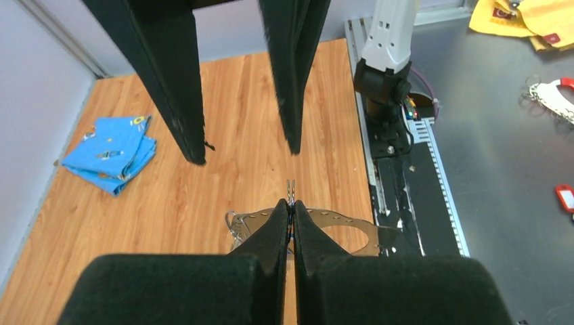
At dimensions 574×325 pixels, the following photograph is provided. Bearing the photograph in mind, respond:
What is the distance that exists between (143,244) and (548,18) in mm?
927

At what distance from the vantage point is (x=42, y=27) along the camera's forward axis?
2.347ft

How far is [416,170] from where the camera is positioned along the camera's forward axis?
51.6 centimetres

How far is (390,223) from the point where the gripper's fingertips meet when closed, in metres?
0.38

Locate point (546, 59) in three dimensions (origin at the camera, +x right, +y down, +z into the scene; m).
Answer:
(0.509, -0.211, 0.578)

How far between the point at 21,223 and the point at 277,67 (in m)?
0.79

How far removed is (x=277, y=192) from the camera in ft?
1.80

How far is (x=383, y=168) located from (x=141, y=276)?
20.93 inches

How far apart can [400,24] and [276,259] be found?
1.345 ft

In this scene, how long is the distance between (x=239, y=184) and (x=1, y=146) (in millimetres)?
507

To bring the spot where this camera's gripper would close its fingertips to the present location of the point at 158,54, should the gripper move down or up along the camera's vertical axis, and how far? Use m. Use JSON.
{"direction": "up", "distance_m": 0.056}

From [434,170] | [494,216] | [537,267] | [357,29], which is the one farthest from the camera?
[357,29]

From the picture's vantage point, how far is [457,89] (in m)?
0.59

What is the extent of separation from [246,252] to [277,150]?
51.8 centimetres

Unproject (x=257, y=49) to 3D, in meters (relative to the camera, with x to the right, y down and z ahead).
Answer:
(-0.095, -0.320, 0.802)

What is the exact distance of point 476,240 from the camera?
0.45m

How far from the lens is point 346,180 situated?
0.54m

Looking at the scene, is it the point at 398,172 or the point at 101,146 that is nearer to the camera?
the point at 398,172

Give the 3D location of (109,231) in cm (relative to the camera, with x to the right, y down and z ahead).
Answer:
(-36.3, 13.2, 57.7)

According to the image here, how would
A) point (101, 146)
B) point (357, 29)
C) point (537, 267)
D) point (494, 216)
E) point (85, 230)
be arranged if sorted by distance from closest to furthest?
point (537, 267)
point (494, 216)
point (85, 230)
point (101, 146)
point (357, 29)

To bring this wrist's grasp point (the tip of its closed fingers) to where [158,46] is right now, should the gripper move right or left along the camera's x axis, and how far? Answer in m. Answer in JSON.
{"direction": "left", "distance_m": 0.045}

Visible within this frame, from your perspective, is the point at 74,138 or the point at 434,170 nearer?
the point at 434,170

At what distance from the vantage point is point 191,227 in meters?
0.55

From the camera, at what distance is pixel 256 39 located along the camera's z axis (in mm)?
778

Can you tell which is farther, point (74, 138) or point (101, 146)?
point (74, 138)

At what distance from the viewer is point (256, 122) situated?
0.64 metres

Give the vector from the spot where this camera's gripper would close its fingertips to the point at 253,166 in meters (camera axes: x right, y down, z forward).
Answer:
(-0.077, -0.016, 0.438)
